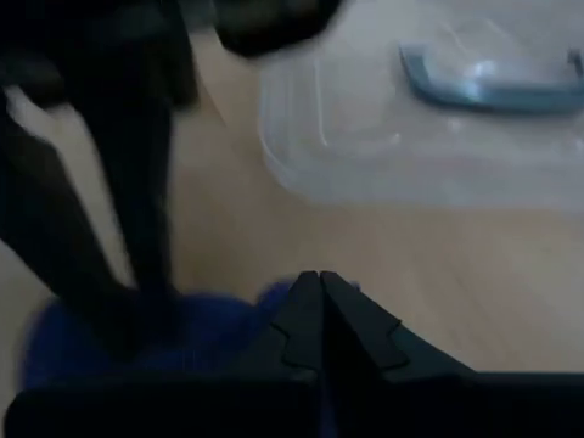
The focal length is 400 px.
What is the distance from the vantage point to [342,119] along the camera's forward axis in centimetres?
20.9

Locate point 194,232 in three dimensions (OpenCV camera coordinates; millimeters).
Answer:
(-44, 6, 174)

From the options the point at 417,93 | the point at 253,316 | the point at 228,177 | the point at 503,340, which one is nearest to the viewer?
the point at 253,316

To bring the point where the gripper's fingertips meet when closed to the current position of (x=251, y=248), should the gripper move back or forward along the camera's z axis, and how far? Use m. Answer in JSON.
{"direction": "forward", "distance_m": 0.062}

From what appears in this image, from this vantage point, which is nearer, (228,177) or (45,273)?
(45,273)

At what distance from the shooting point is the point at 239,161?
0.194 m

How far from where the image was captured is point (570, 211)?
7.20 inches

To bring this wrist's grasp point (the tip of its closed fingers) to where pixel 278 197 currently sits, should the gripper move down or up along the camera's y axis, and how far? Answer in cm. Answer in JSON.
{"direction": "up", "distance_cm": 2.9}

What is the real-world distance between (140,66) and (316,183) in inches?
4.29

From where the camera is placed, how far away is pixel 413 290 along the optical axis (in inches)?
6.40

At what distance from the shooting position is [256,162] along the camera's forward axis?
19.4 centimetres

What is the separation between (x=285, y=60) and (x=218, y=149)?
75mm

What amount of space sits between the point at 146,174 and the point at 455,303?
0.418 ft

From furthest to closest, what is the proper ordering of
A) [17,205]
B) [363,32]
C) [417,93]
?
[363,32], [417,93], [17,205]

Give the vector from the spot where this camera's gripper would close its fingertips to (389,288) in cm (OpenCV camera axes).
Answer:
(3.2, 1.0, 5.3)

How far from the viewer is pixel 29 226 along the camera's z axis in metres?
0.097

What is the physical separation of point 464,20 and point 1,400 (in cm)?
31.1

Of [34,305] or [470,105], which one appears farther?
[470,105]

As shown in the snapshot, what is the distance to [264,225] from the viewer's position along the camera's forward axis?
17.6cm

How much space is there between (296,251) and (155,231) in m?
0.075

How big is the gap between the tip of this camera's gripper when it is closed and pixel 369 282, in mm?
60

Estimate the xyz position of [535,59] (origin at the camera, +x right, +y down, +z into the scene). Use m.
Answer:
(0.143, -0.094, 0.233)

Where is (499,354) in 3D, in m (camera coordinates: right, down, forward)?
(0.079, 0.052, 0.150)

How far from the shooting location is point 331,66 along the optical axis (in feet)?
0.752

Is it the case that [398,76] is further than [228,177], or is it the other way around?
[398,76]

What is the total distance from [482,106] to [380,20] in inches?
3.60

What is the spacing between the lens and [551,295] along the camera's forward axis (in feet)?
0.533
